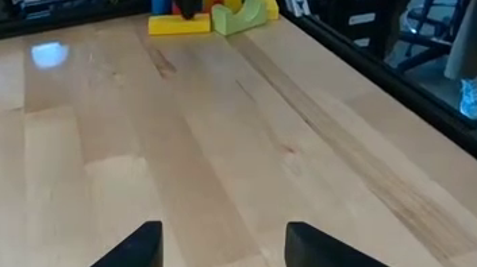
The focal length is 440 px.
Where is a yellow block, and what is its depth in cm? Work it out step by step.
Pixel: (165, 24)
Edges: (148, 26), (209, 22)
Apparent size = √((209 - 148)² + (26 - 22)²) = 61 px
Physical size ≈ 7.4 cm
Depth = focal length × physical size / apparent size = 440 × 7.4 / 61 = 53.4 cm
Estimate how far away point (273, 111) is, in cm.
39.1
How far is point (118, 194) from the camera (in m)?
0.322
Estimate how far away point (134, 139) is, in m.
0.373
